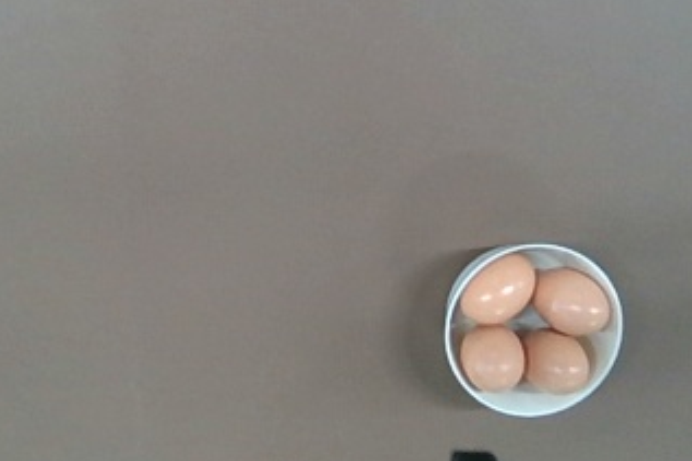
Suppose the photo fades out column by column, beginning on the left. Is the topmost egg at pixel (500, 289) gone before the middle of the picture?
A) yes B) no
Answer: B)
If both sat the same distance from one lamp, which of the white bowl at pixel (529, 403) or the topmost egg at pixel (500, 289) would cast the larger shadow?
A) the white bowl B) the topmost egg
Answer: A)
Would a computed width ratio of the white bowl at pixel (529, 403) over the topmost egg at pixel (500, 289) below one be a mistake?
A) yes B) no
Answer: A)
